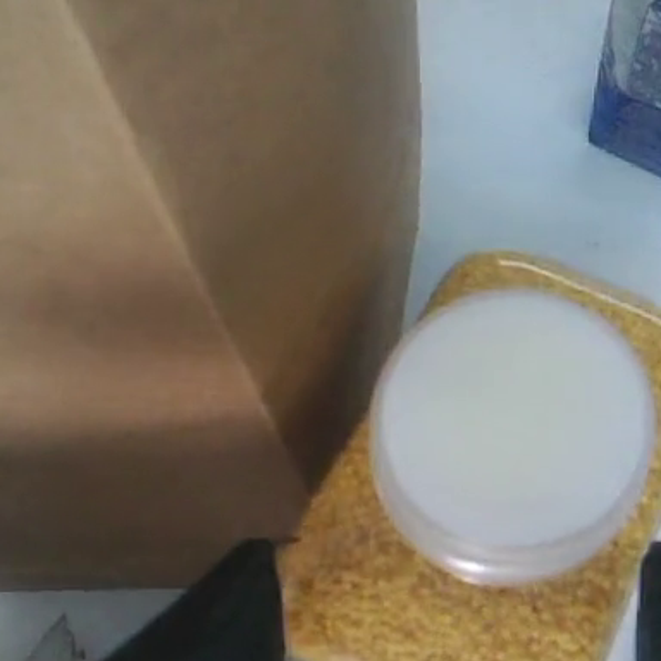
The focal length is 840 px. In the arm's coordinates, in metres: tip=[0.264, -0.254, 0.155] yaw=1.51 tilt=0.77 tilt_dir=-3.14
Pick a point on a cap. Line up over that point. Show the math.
Cap: pixel (515, 432)
Spot straight below the gripper: (466, 609)
Offset right in the picture ≈ 0.008 m
Offset up in the picture ≈ 0.021 m
Picture right, in the arm's axes = (cos(yaw), sin(yaw)) = (cos(1.51), sin(1.51)) = (0.061, 0.998)
Picture up, in the arm's axes = (-sin(yaw), cos(yaw)) = (-0.998, 0.061)
Move = offset right × picture right + offset up × picture up = 0.008 × (0.061, 0.998) + 0.021 × (-0.998, 0.061) = (-0.020, 0.009) m
Target = tip + move = (0.264, -0.254) + (-0.020, 0.009) = (0.244, -0.245) m
Distance to move = √((-0.020)² + 0.009²) = 0.022 m
Lined up already (within 0.02 m)? 0.022 ≥ 0.02, so no
